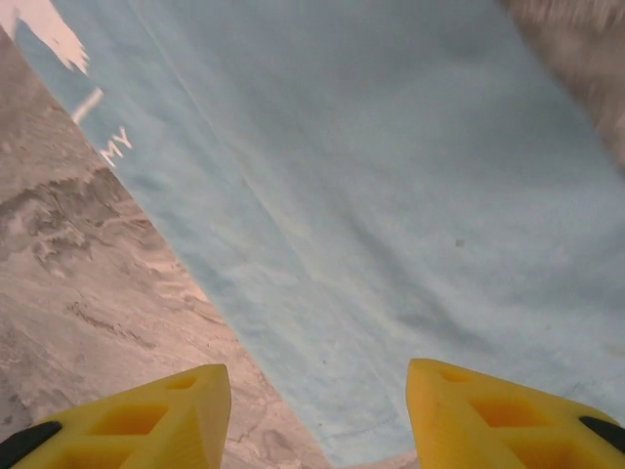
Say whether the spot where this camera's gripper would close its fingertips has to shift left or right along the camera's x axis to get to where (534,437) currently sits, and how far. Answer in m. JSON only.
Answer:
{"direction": "right", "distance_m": 0.033}

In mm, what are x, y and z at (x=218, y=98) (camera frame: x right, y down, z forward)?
(-48, -69, 191)

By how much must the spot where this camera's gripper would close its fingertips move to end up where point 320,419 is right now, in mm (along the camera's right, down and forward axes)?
(3, 83, 149)

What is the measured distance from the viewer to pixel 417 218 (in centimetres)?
16.3

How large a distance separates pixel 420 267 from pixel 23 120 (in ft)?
1.011

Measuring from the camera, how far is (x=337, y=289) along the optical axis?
19.8cm

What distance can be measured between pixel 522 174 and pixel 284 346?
0.162m

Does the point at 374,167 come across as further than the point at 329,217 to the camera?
No

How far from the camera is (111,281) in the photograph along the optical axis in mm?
307

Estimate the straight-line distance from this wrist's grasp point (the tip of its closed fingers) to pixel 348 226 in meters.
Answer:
0.098

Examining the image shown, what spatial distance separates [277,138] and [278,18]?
51 millimetres

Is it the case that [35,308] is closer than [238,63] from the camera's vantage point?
No

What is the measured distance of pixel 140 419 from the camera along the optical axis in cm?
7.3

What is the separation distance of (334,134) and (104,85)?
0.156 m

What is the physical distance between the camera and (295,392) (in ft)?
0.804

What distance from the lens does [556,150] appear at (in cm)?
13.0

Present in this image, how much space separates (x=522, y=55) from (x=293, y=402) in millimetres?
226

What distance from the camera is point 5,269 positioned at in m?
0.409

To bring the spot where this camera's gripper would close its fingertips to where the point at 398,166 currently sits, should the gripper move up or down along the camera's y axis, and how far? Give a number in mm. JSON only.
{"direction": "up", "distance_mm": 64}

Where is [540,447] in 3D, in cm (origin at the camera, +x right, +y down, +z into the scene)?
(3.5, 3.3, 5.9)

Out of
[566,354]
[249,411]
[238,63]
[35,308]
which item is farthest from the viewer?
[35,308]

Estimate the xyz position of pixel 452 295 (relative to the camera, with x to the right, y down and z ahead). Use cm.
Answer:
(6.1, 2.7, 16.8)

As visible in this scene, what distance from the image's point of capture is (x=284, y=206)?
0.641ft

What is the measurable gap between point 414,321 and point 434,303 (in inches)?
0.59

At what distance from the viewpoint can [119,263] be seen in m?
0.292

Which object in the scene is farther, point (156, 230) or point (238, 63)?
point (156, 230)

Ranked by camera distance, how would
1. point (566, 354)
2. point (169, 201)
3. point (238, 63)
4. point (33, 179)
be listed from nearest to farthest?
point (566, 354) < point (238, 63) < point (169, 201) < point (33, 179)
